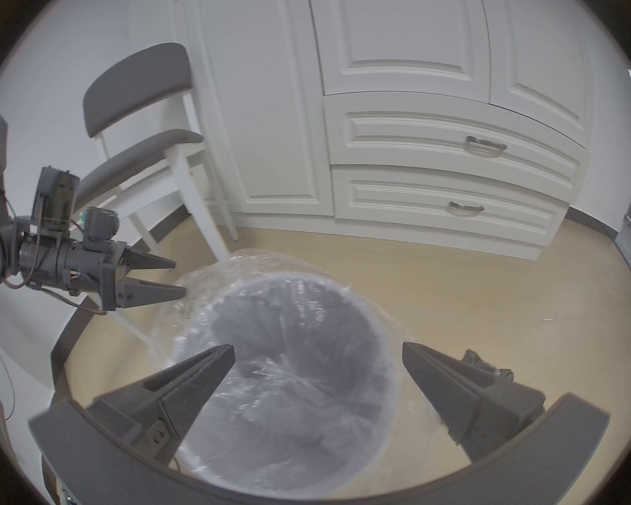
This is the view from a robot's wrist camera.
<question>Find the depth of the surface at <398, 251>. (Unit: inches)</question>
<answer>Its depth is about 22.2in.</answer>
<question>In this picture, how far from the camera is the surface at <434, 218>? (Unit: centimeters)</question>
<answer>Its depth is about 48.2cm.</answer>
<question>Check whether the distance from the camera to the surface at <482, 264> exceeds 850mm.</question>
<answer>no</answer>
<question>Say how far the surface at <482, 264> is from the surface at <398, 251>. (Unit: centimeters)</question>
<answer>Straight line: 29.1cm.</answer>
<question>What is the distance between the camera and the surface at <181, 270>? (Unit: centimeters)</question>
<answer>Maybe 64.0cm.</answer>
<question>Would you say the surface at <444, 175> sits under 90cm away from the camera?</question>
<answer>yes</answer>
